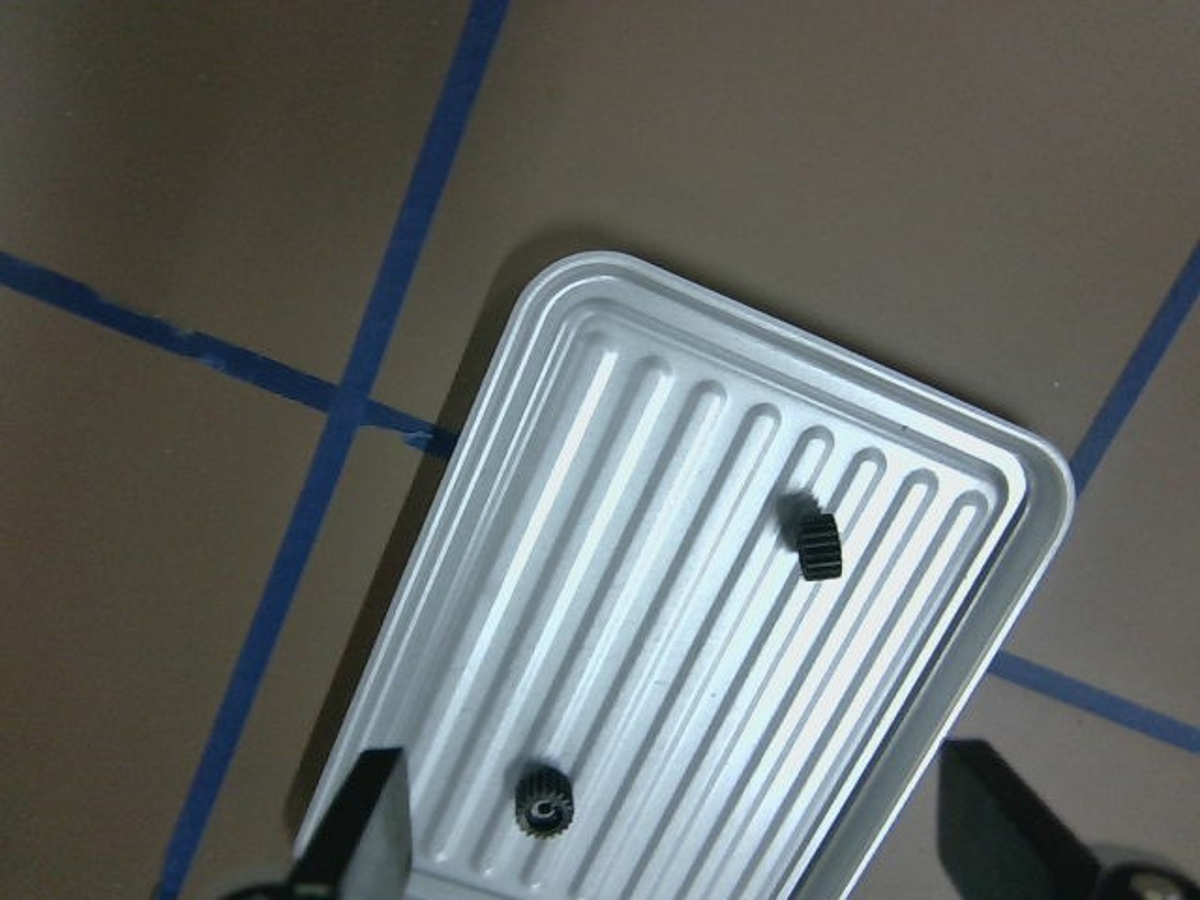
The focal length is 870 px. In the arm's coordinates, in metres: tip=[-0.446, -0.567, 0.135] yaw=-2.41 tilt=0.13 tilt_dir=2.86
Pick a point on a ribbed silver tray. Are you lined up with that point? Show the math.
Ribbed silver tray: pixel (606, 617)
Spot straight below the gripper: (611, 530)
Offset right in the picture: about -0.002 m
Offset up in the picture: about -0.033 m
Picture right, in the arm's axes = (cos(yaw), sin(yaw)) = (cos(-2.41), sin(-2.41)) = (-0.744, -0.668)
Picture up, in the arm's axes = (-sin(yaw), cos(yaw)) = (0.668, -0.744)
Move = offset right * picture right + offset up * picture up = -0.002 * (-0.744, -0.668) + (-0.033) * (0.668, -0.744) = (-0.021, 0.026) m
New position = tip + move = (-0.446, -0.567) + (-0.021, 0.026) = (-0.467, -0.541) m
Distance to move = sqrt((-0.021)^2 + 0.026^2) = 0.033 m
Lined up (within 0.02 m)? 0.033 >= 0.02, so no
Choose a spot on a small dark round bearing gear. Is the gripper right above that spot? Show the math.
Small dark round bearing gear: pixel (544, 792)
Spot straight below the gripper: (611, 530)
Offset right in the picture: about -0.027 m
Offset up in the picture: about -0.096 m
Picture right, in the arm's axes = (cos(yaw), sin(yaw)) = (cos(-2.41), sin(-2.41)) = (-0.744, -0.668)
Picture up, in the arm's axes = (-sin(yaw), cos(yaw)) = (0.668, -0.744)
Move = offset right * picture right + offset up * picture up = -0.027 * (-0.744, -0.668) + (-0.096) * (0.668, -0.744) = (-0.044, 0.089) m
New position = tip + move = (-0.446, -0.567) + (-0.044, 0.089) = (-0.490, -0.478) m
Distance to move = sqrt((-0.044)^2 + 0.089^2) = 0.099 m
Lined up (within 0.02 m)? 0.099 >= 0.02, so no
